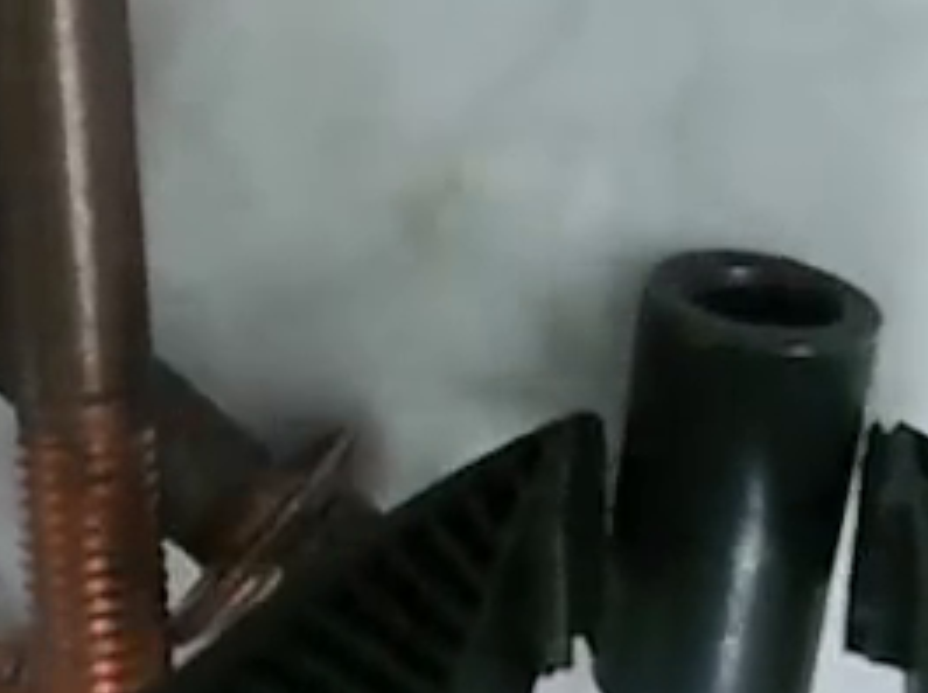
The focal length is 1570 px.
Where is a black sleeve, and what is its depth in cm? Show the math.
Pixel: (740, 421)
Opposite edges: (617, 482), (845, 517)
Apparent span = sqrt((845 - 617)^2 + (517 - 482)^2) = 231 px
True span: about 1.8 cm
Distance = focal length * true span / apparent span = 1570 * 1.8 / 231 = 12.2 cm
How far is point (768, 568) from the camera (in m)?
0.12
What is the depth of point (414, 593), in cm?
10.7
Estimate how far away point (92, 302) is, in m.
0.12
